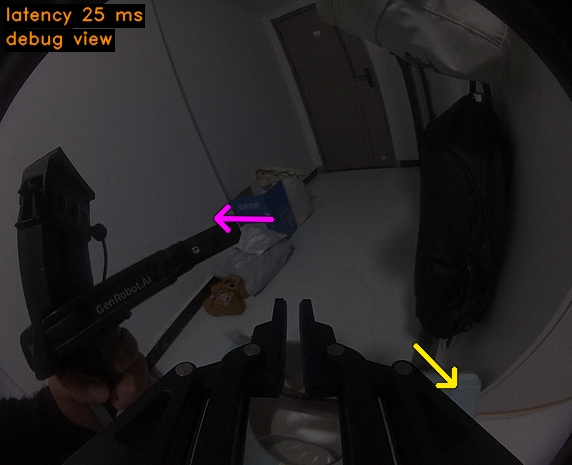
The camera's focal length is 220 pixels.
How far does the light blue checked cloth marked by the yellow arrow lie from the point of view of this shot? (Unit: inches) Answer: 8.1 inches.
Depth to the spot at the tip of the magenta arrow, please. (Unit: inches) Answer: 51.9 inches or so.
